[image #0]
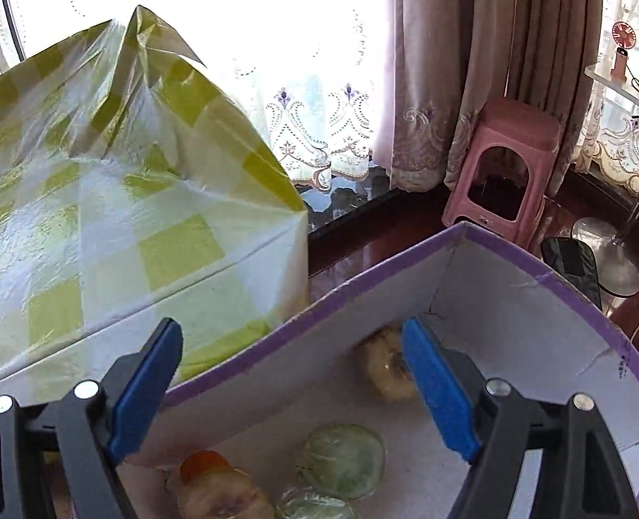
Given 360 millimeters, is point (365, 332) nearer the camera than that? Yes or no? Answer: yes
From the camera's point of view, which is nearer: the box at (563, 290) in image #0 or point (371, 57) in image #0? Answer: the box at (563, 290) in image #0
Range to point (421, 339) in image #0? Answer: about 102 millimeters
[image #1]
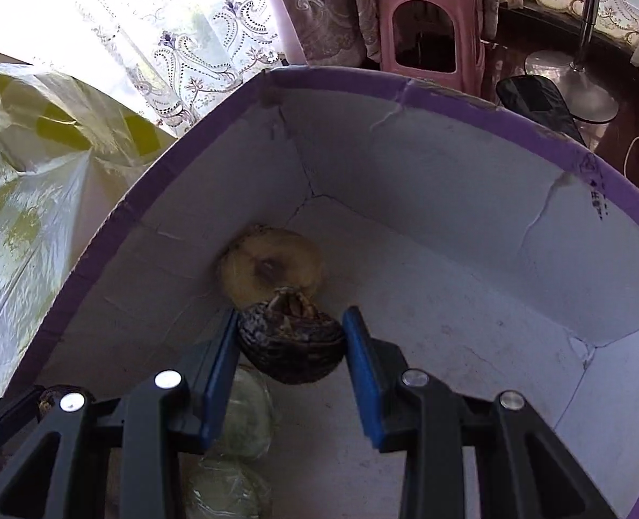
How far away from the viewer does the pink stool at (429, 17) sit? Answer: about 912 millimeters
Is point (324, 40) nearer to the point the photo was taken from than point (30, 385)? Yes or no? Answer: no
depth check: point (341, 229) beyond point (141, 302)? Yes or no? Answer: yes
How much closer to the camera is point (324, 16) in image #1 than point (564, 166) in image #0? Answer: 338 millimeters
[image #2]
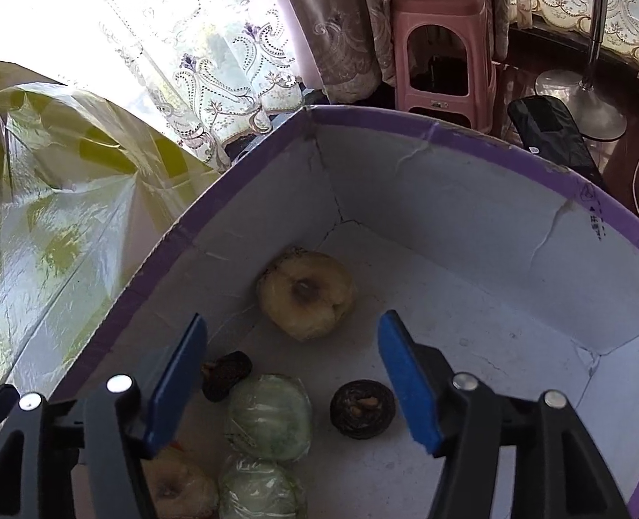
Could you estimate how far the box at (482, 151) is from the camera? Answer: about 141 millimeters
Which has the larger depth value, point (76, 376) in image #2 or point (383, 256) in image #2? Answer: point (383, 256) in image #2
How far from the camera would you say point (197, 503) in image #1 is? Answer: about 145 millimeters
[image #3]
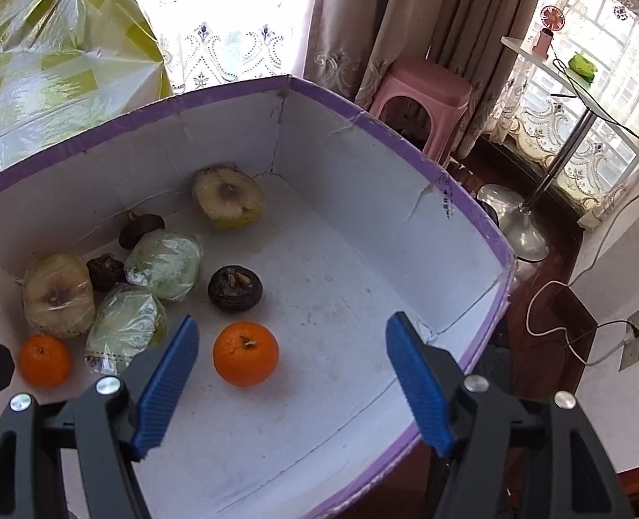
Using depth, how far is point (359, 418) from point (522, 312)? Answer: about 1068 millimeters
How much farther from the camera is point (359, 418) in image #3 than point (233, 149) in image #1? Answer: 55 millimeters
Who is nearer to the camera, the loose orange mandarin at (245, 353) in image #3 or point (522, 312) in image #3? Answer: the loose orange mandarin at (245, 353) in image #3
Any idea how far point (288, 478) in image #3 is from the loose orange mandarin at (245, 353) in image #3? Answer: about 92 millimeters
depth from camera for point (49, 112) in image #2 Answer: about 175 millimeters
